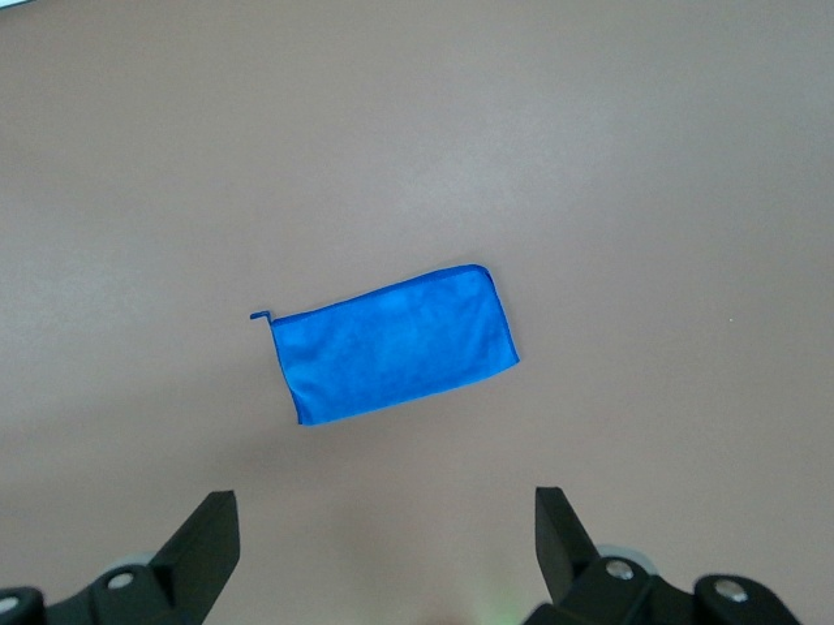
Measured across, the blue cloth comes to 148 mm.
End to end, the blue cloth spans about 293 mm.
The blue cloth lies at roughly 646 mm from the camera.
